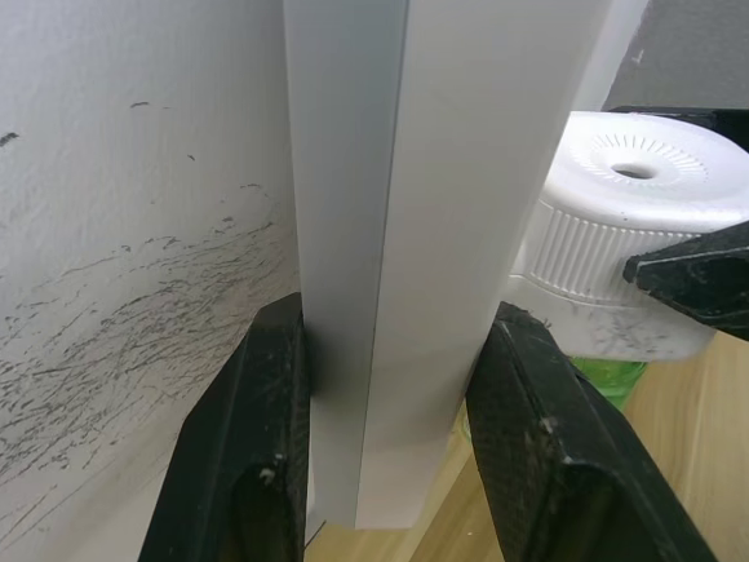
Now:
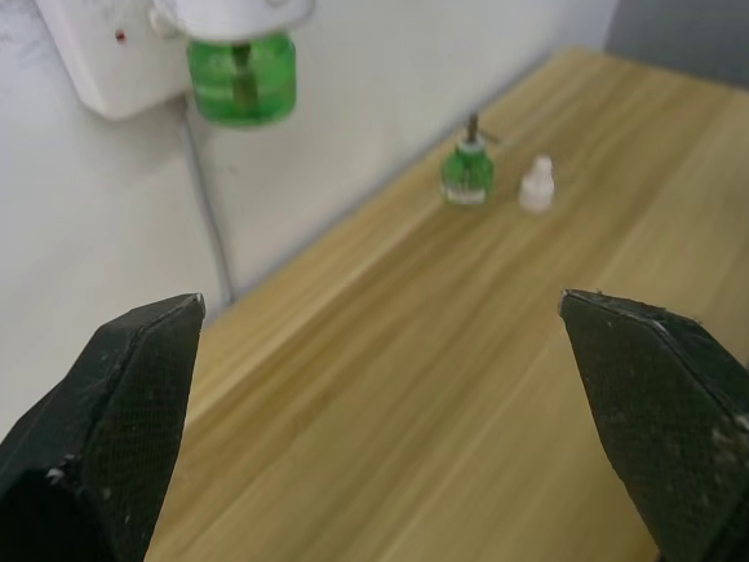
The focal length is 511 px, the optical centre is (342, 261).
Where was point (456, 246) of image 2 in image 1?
hidden
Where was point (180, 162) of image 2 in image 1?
hidden
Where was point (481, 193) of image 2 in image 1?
hidden
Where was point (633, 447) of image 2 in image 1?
on the gripper
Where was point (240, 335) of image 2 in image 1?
out of view
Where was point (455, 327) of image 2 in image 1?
out of view
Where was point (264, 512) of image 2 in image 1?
out of view
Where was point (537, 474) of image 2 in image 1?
out of view
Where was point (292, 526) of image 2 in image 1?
out of view
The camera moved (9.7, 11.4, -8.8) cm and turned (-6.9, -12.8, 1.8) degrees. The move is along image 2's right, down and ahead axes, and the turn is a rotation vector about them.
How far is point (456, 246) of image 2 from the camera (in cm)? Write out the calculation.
In image 1: hidden, so can't triangulate
Estimated depth ≈ 42.7 cm
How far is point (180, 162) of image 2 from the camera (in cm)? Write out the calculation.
In image 1: hidden, so can't triangulate
Estimated depth ≈ 28.0 cm
